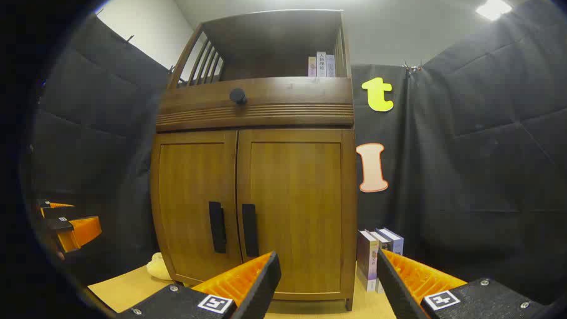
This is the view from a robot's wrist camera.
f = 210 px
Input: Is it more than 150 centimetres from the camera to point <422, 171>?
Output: Nope
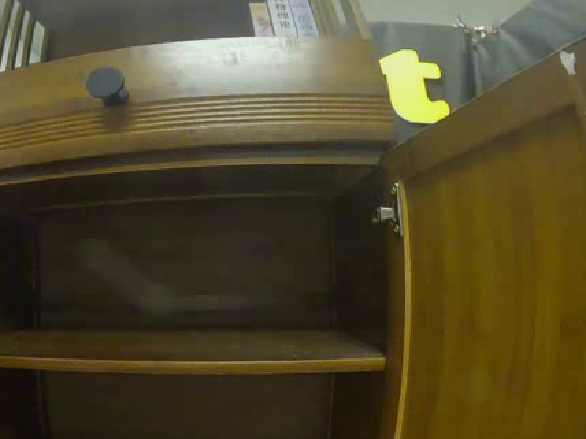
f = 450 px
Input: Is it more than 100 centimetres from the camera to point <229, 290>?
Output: Nope
